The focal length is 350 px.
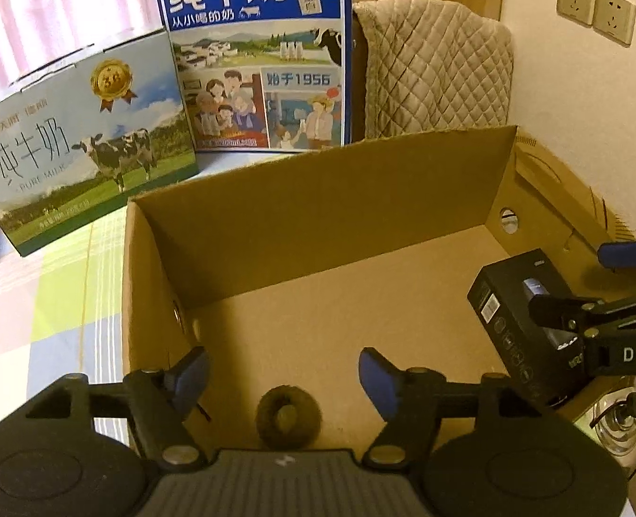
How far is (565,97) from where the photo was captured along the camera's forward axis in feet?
1.702

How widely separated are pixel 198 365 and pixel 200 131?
15.87 inches

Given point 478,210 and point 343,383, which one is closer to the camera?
point 343,383

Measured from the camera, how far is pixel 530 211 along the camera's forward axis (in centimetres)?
29.1

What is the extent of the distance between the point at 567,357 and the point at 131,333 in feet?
0.938

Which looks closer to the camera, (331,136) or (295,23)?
(295,23)

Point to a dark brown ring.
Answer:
(289, 418)

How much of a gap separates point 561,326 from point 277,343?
20.6 cm

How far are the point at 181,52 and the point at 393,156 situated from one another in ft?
0.976

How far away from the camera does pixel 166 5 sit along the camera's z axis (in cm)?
30.5

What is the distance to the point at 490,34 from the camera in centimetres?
51.6

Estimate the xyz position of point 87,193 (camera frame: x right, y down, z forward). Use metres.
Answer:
(-0.271, -0.080, 0.349)

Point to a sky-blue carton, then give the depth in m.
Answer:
[78,148], 0.309 m

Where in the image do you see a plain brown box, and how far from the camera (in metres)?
(324,214), 0.271 metres

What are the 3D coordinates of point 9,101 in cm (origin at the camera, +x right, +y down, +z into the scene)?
(-30.2, -16.4, 22.3)

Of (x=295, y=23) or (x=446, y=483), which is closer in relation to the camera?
(x=446, y=483)

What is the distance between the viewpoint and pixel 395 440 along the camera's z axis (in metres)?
0.065

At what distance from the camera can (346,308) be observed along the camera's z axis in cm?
29.7

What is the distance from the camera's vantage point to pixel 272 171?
0.739ft

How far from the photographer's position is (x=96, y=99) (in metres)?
0.289
